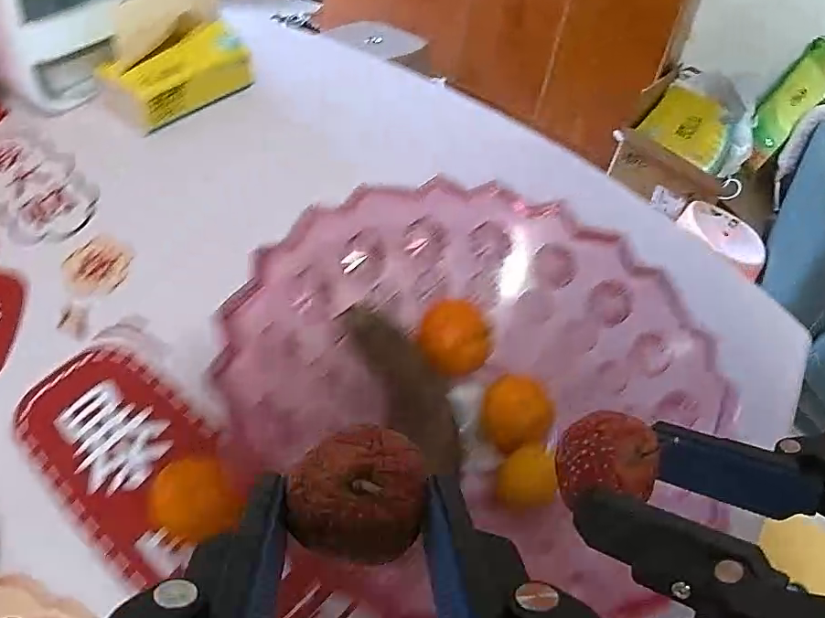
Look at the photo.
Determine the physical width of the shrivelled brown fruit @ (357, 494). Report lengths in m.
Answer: 0.03
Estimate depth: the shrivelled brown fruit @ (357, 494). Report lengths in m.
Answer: 0.10
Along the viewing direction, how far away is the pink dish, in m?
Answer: 0.33
